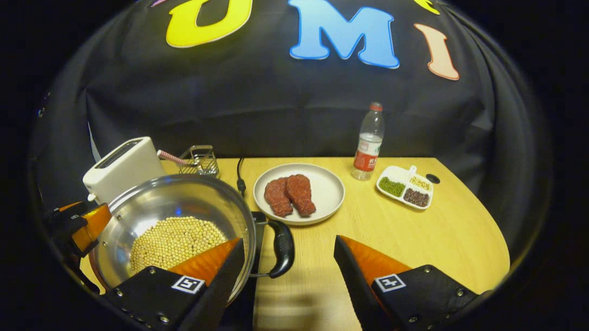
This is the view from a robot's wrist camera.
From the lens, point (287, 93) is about 46 centimeters away.
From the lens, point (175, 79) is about 40 centimeters away.
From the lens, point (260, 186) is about 38 centimeters away.
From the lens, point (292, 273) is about 22 centimeters away.
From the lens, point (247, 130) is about 52 centimeters away.
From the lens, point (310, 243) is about 28 centimeters away.
